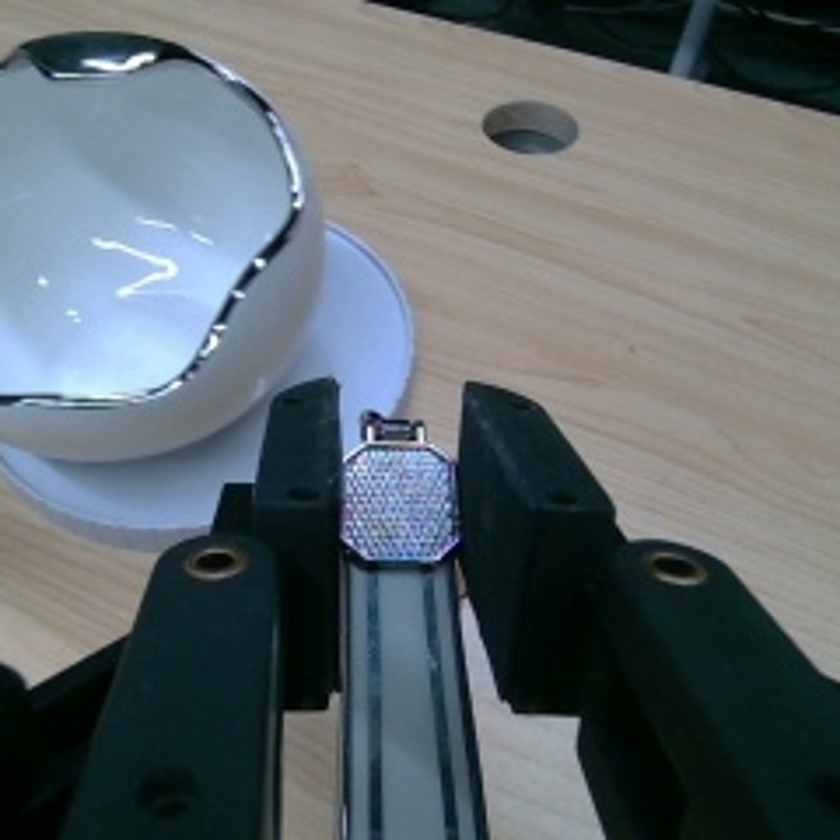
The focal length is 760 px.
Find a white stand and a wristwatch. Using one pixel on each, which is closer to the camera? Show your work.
White stand: at (369, 330), depth ~ 29.2 cm
Wristwatch: at (400, 509), depth ~ 10.1 cm
Depths: 10.1 < 29.2
Answer: wristwatch
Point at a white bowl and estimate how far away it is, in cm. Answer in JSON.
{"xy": [89, 278], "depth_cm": 27.9}
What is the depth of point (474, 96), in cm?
41.2
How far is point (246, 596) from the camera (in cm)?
6.7
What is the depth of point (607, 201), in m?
0.36
